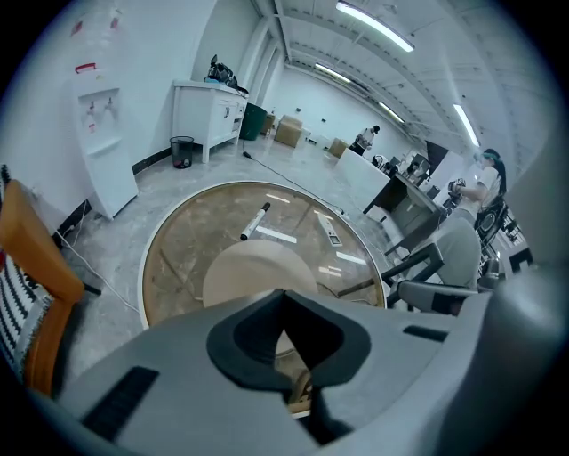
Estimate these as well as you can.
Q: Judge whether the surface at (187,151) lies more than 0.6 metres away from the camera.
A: yep
